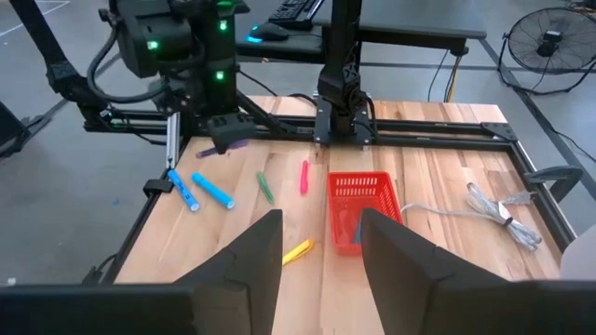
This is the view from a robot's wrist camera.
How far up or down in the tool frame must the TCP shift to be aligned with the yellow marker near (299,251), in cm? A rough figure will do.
25 cm down
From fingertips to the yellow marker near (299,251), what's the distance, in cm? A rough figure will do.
41 cm
